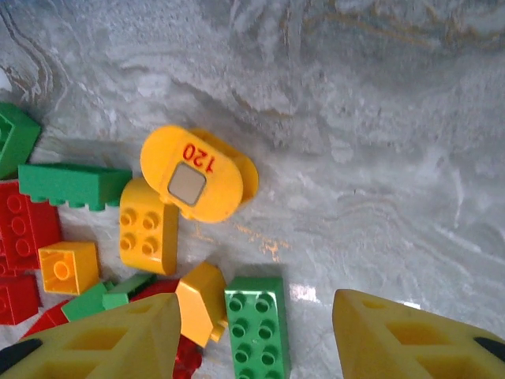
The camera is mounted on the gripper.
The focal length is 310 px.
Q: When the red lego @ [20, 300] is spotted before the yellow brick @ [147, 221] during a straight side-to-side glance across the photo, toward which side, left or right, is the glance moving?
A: right
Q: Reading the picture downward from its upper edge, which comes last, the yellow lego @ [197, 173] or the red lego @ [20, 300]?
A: the red lego
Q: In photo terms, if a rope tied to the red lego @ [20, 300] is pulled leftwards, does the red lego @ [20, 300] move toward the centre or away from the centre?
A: away from the centre
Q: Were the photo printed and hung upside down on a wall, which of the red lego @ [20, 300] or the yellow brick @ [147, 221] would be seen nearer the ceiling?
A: the red lego
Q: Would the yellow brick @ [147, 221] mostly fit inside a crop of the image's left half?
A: yes
